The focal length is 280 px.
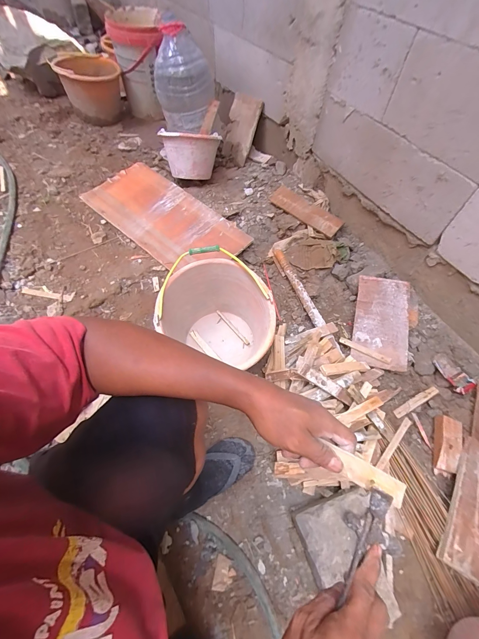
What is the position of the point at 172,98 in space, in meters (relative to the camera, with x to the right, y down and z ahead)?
(-0.310, -1.027, 1.301)

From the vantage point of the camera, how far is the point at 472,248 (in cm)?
77.0

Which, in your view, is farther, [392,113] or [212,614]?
[392,113]

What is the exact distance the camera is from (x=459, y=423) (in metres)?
0.788

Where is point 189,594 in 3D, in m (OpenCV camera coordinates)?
(-0.114, 0.627, 0.637)

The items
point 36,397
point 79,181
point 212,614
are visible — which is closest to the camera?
point 36,397

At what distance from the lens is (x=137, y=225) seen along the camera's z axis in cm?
110.9

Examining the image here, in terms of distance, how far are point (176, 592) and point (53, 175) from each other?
161.3 centimetres

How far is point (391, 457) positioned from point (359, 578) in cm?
52.8

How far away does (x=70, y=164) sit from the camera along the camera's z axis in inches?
52.70

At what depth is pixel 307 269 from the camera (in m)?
1.058

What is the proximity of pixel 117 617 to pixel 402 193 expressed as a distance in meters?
1.120

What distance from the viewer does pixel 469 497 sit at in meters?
0.686

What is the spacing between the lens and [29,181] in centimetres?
129.5

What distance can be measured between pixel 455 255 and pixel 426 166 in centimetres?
26.9

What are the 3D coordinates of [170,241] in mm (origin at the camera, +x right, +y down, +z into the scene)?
(-265, -297, 1070)

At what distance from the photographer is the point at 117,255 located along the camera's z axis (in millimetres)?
1063

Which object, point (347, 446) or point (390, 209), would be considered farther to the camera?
point (390, 209)

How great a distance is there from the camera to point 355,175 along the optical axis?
1010 millimetres

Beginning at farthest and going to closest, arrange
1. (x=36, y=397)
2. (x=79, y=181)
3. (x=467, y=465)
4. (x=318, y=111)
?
(x=79, y=181) → (x=318, y=111) → (x=467, y=465) → (x=36, y=397)

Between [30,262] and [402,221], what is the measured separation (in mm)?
1310

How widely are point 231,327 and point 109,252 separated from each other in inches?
22.61

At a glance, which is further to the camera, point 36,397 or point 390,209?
point 390,209
